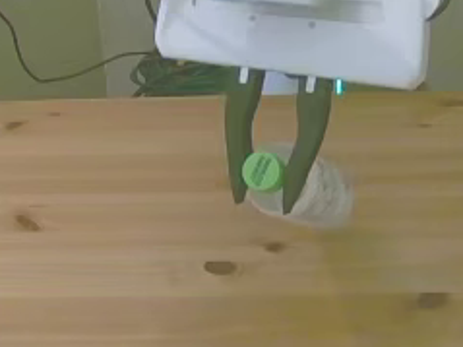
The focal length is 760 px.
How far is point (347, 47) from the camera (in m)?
0.518
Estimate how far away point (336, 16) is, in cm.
52.4
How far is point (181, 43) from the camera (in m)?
0.572
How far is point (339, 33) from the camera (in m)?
0.521
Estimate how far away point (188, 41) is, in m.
0.569
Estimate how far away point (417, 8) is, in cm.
50.0
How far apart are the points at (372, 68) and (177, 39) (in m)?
0.149
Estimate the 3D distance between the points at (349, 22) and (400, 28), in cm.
3.4
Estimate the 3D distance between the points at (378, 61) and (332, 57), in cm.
3.2
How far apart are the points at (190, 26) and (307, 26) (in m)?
0.090
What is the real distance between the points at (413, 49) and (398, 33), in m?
0.015
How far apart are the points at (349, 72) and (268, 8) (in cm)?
7.6
